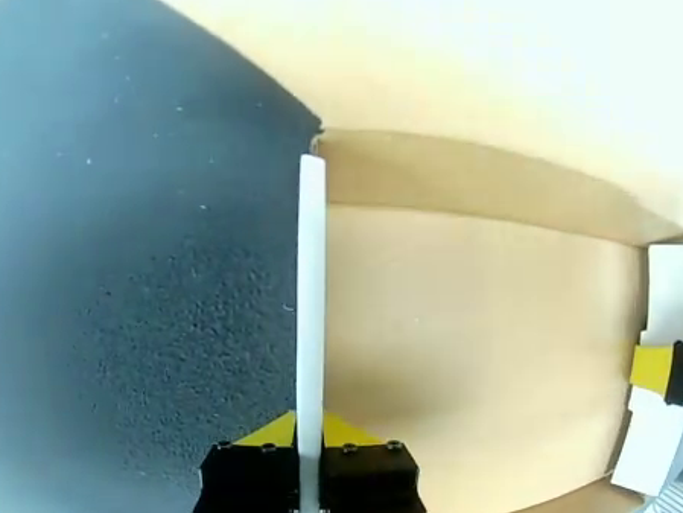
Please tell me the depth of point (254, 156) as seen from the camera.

Approximately 4.4 in

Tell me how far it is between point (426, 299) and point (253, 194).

Approximately 2.8 in

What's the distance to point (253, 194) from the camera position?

Approximately 4.3 in

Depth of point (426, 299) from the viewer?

Approximately 4.3 in

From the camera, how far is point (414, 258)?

Approximately 4.4 in

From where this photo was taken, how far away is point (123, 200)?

Approximately 4.1 in

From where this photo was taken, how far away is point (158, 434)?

Approximately 3.8 in

